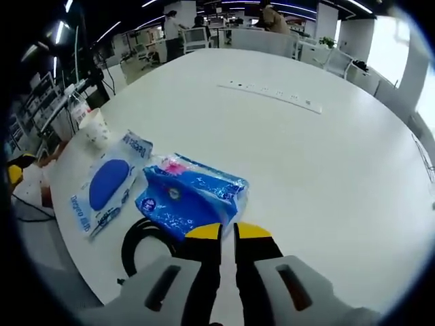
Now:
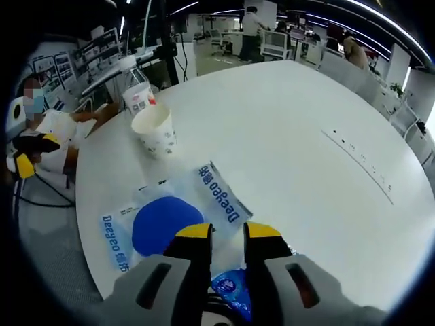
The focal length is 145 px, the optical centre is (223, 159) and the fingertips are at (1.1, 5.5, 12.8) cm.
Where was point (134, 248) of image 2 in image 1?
[92, 208]
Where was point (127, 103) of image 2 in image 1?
[74, 117]
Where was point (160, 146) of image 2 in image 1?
[97, 134]
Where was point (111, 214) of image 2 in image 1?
[76, 194]
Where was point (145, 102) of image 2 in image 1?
[85, 112]
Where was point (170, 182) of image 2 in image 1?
[107, 153]
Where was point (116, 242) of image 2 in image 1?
[80, 210]
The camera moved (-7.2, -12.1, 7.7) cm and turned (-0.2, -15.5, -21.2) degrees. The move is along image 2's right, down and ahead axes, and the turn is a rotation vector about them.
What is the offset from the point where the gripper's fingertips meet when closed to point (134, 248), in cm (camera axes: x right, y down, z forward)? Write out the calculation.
Same point in image 1: (92, 208)
Lens distortion: too large to triangulate
Depth ≈ 14.4 cm
Right of the camera ≈ -12.6 cm
Down from the camera ≈ 12.6 cm
From the fingertips = (right, down, depth) - fingertips = (-12.6, 12.6, 14.4) - (1.1, 5.5, 12.8) = (-13.7, 7.1, 1.6) cm
Between the fingers? no
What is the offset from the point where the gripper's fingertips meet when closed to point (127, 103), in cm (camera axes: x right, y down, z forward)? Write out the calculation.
Same point in image 1: (74, 117)
Lens distortion: too large to triangulate
Depth ≈ 19.7 cm
Right of the camera ≈ -16.8 cm
Down from the camera ≈ -9.8 cm
From the fingertips = (right, down, depth) - fingertips = (-16.8, -9.8, 19.7) - (1.1, 5.5, 12.8) = (-17.9, -15.3, 6.9) cm
Between the fingers? no
